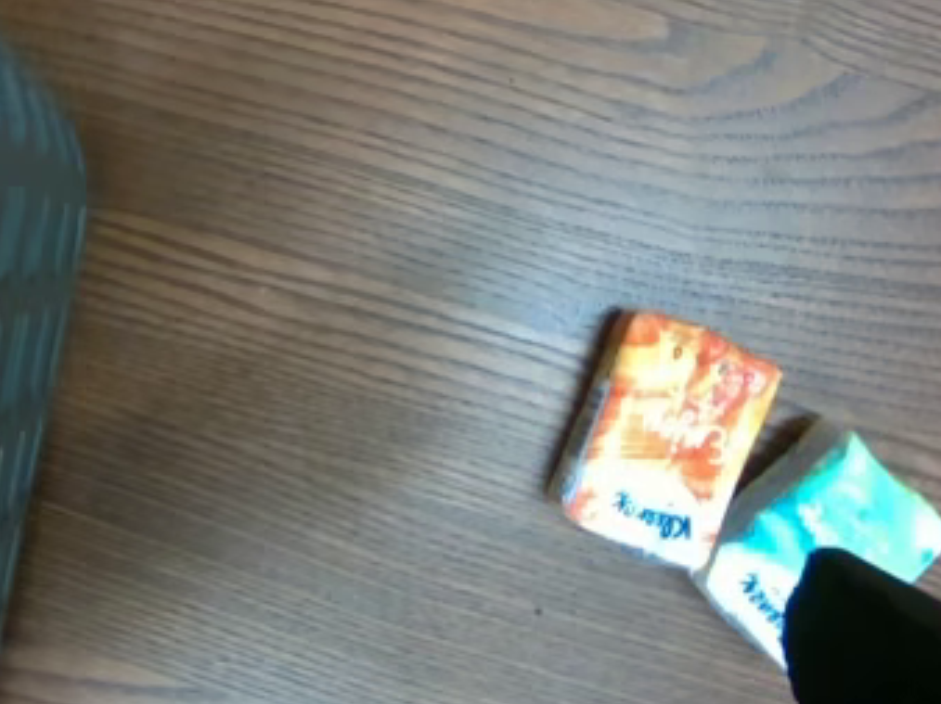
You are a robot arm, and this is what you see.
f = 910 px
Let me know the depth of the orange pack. 30.4 centimeters
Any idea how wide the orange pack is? 5.6 centimeters
